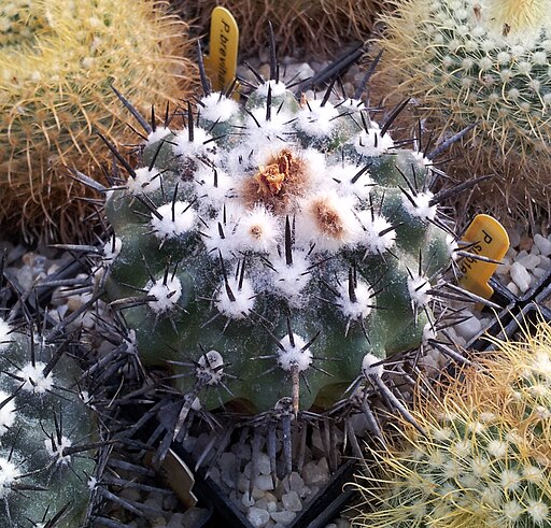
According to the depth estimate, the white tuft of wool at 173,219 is 277 mm from the camera.
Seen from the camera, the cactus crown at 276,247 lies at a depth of 272 mm.
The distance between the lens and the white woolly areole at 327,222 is 272 mm.
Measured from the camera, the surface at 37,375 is 277 mm away.
